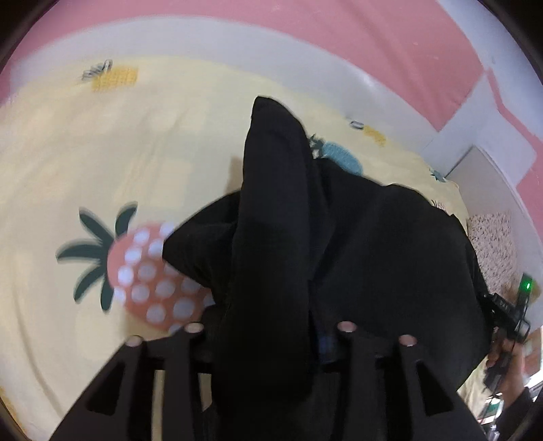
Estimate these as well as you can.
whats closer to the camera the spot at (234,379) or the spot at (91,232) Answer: spot at (234,379)
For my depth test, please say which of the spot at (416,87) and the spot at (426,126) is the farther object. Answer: spot at (426,126)
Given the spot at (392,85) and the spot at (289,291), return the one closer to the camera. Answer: spot at (289,291)
